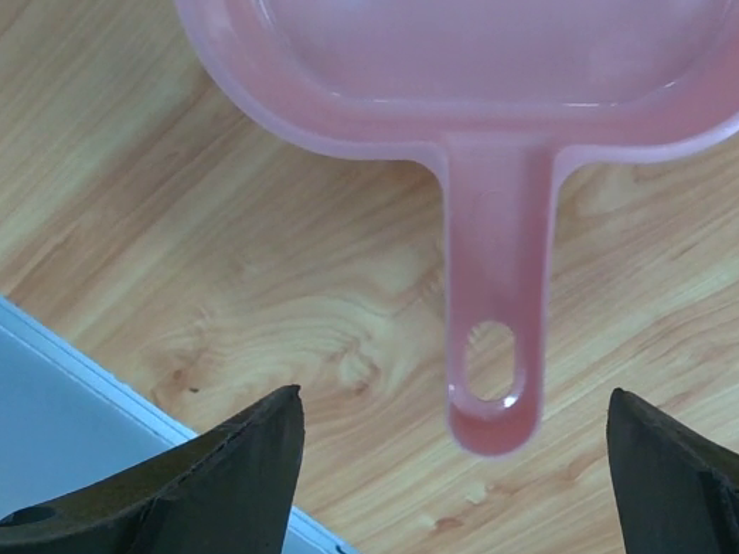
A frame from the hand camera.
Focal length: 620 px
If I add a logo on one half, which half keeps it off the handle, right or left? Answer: left
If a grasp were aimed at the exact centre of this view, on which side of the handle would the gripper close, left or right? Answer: left
